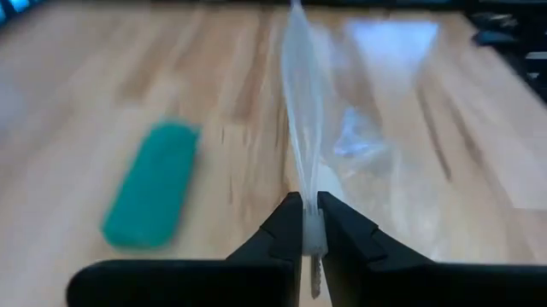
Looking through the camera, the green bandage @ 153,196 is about 20.5 cm away.
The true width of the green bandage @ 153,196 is 4.9 cm.
